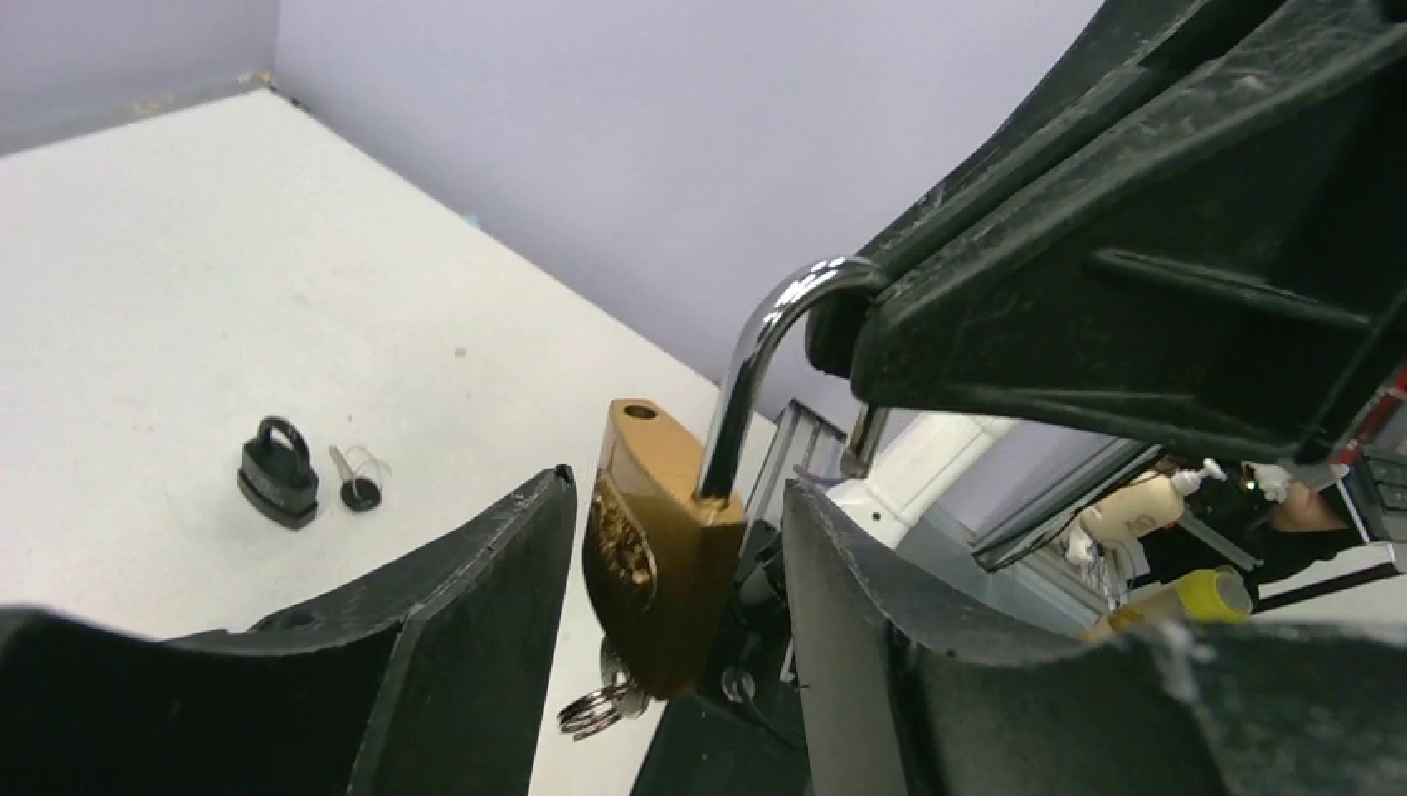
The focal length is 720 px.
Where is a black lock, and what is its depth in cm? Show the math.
Location: (276, 468)
Edges: (244, 445), (316, 496)
Size in pixels = √((316 − 244)² + (496 − 445)²) = 88 px
Physical size ≈ 5.7 cm
Distance = focal length × physical size ÷ size in pixels = 720 × 5.7 ÷ 88 = 46.6 cm
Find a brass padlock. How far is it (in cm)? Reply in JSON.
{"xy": [666, 523], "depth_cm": 9.8}
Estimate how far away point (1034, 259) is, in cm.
8.9
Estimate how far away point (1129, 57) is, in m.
0.10
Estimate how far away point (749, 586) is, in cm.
60.2
